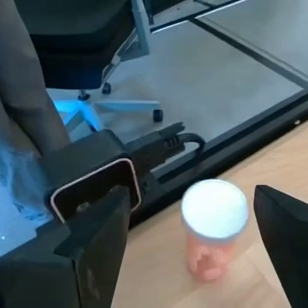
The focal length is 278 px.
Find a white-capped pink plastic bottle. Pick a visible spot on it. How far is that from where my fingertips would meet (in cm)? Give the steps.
Where the fingertips would meet: at (197, 199), depth ≈ 10.9 cm
White-capped pink plastic bottle: at (212, 228), depth ≈ 10.6 cm
Ahead = object depth - fingertip depth = 10.6 - 10.9 = -0.3 cm
Right of the fingertips ≈ 0.6 cm
Down from the fingertips ≈ 1.1 cm
Straight-line distance = sqrt(ahead^2 + right^2 + down^2) = sqrt((-0.3)^2 + 0.6^2 + 1.1^2) = 1.3 cm
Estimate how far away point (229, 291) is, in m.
0.146
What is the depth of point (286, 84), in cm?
157.5
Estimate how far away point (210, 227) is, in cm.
10.6
